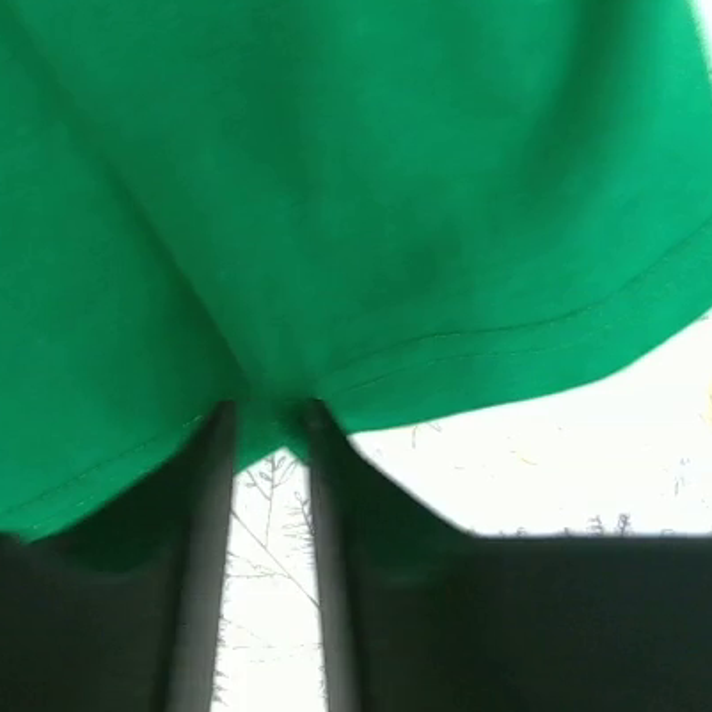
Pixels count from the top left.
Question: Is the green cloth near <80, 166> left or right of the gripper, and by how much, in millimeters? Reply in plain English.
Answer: Lining my fingers up with the green cloth near <80, 166> takes a sideways move of 32 millimeters left.

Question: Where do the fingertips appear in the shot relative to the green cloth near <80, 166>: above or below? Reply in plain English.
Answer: The fingertips appear below the green cloth near <80, 166> in the shot.

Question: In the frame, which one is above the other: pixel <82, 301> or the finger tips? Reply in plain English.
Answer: In the frame, pixel <82, 301> is above the finger tips.

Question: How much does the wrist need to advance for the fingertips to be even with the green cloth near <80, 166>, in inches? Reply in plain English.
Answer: Moving straight along its axis, the tool tip reaches the level of the green cloth near <80, 166> after 0.7 inches.

